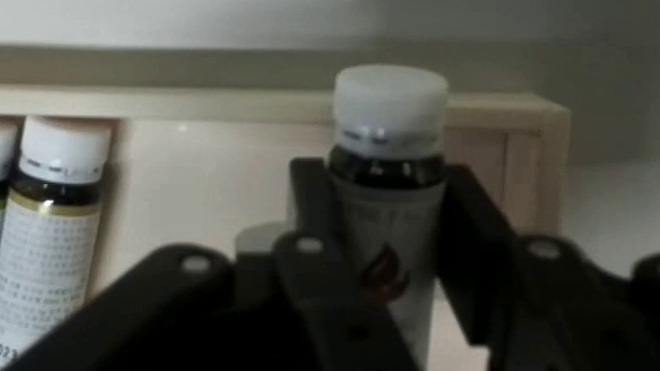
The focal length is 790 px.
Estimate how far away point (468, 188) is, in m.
0.155
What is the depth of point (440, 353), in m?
0.216
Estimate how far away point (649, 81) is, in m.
0.201
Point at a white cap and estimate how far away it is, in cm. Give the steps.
Position in the image: (390, 106)
Edge pixels: (332, 107), (444, 117)
Span in the image = √((444 − 332)² + (117 − 107)²) = 112 px
Physical span ≈ 2.2 cm
Distance from the camera = focal length × physical span ÷ span in the image = 790 × 2.2 ÷ 112 = 15.5 cm
